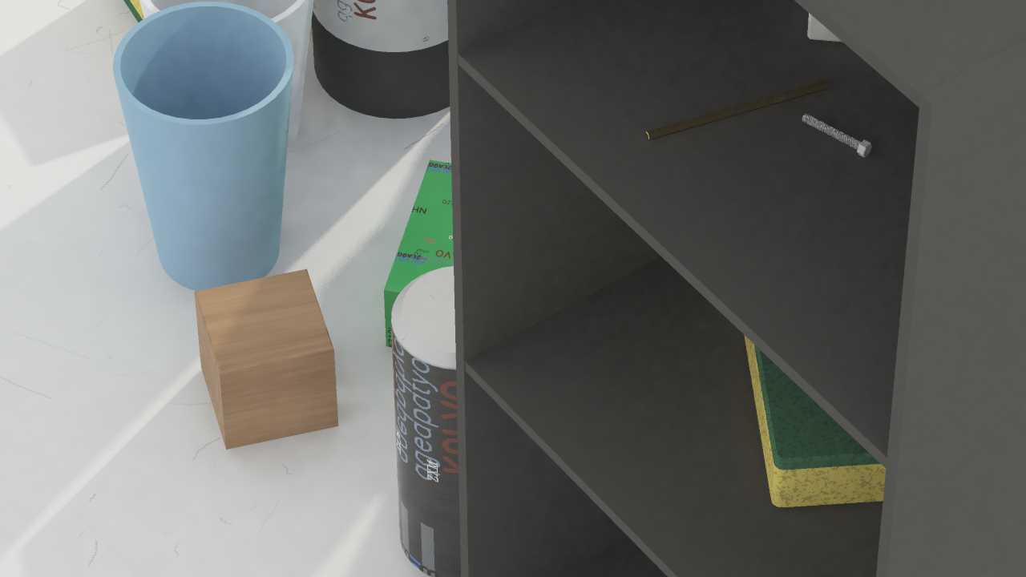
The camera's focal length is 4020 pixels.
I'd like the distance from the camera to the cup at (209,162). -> Somewhere near 163 centimetres.
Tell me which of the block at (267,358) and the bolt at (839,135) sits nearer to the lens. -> The bolt sits closer.
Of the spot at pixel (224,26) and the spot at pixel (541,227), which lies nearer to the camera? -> Looks like the spot at pixel (541,227).
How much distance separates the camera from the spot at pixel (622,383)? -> Its depth is about 145 centimetres.
